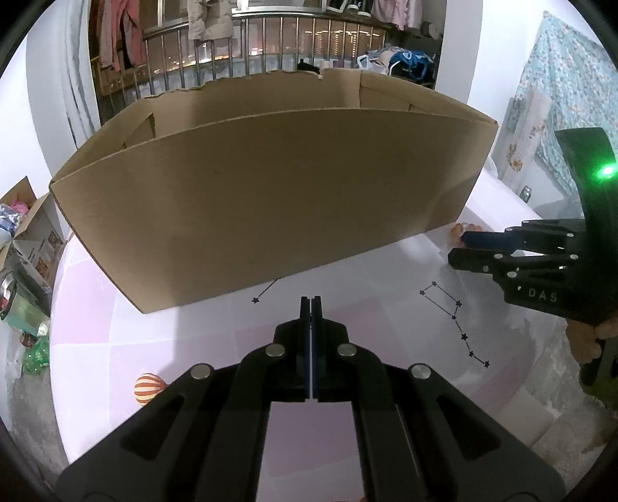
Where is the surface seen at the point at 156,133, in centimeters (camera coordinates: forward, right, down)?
(22.6, -19.3, -14.1)

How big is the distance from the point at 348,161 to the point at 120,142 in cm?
17.0

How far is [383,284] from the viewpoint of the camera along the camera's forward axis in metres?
0.165

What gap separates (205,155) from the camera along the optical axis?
8.2cm

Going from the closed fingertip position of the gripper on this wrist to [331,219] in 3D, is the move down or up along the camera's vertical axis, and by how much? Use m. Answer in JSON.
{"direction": "up", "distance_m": 0.051}

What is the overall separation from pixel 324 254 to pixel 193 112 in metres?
0.236

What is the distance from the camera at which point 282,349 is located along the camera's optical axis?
8.0 cm

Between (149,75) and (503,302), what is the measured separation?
98.39 inches

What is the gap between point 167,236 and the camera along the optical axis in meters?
0.102

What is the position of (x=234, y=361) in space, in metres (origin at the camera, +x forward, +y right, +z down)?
(0.124, -0.045, 0.067)

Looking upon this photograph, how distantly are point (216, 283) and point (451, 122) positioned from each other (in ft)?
0.589

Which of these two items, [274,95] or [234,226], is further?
[274,95]

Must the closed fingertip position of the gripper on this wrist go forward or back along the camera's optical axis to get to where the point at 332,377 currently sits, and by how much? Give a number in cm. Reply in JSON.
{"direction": "back", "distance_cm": 5.8}

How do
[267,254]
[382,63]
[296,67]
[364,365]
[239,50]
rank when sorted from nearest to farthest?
[364,365], [267,254], [382,63], [239,50], [296,67]

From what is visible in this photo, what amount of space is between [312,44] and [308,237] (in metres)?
2.363

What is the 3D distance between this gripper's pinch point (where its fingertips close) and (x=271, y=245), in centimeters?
4.3

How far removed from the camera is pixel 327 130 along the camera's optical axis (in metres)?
0.093

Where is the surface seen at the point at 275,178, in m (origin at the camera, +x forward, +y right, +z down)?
(0.103, -0.016, -0.030)

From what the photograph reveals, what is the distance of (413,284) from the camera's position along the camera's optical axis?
166 millimetres

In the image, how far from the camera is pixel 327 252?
164 mm

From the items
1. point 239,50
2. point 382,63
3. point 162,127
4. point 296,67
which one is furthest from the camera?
point 296,67

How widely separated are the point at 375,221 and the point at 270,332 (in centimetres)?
10.0

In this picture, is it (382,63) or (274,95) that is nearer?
(274,95)

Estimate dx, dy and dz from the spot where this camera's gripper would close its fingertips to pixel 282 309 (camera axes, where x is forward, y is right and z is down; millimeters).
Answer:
(19, -18, 6)

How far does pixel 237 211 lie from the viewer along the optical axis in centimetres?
10.9

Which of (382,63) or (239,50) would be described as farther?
(239,50)

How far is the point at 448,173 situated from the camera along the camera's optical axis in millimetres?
151
